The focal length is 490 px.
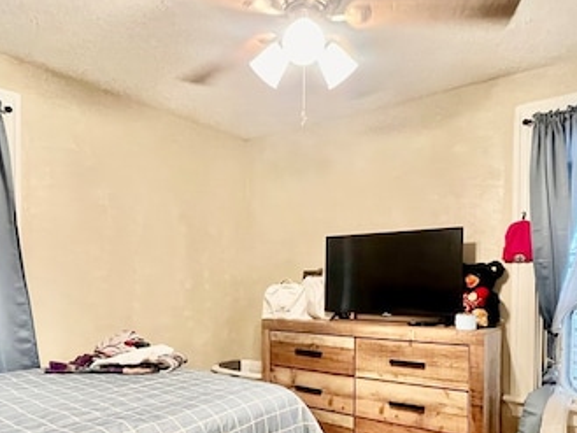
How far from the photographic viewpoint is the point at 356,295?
335 cm

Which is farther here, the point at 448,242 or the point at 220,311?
the point at 220,311

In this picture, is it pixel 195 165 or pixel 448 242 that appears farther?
pixel 195 165

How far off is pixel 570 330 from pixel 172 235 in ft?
8.95

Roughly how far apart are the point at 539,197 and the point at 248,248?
7.66ft

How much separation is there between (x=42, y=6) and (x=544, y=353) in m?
3.22

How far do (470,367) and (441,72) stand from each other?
175 centimetres

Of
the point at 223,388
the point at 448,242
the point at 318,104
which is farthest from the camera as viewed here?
the point at 318,104

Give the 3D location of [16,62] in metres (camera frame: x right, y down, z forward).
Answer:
(-1.58, -0.86, 2.99)

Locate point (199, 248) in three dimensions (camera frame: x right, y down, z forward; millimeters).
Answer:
(-721, 281, 3937)

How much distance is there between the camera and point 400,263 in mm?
3180

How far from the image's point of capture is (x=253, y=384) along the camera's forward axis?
2140mm

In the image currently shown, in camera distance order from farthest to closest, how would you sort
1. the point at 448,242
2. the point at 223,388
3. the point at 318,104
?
1. the point at 318,104
2. the point at 448,242
3. the point at 223,388

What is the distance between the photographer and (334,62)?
7.36 feet

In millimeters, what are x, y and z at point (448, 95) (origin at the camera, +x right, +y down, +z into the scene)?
(1038, -753, 3382)

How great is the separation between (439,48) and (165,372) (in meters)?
2.27

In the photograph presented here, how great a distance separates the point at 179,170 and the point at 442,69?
198 centimetres

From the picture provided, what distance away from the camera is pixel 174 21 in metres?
2.54

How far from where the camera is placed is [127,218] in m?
3.44

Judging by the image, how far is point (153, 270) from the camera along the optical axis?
3571mm

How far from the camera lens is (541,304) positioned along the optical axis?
9.15ft

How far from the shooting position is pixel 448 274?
2.93 meters

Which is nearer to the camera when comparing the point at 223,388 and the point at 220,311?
the point at 223,388
